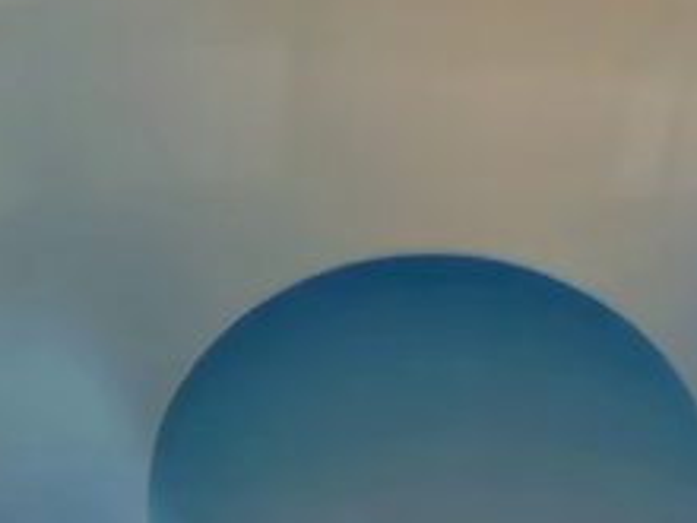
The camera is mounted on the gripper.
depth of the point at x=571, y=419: 7 centimetres.
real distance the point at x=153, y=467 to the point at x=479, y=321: 3 centimetres.
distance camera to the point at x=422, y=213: 7 centimetres.
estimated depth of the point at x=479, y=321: 7 centimetres.
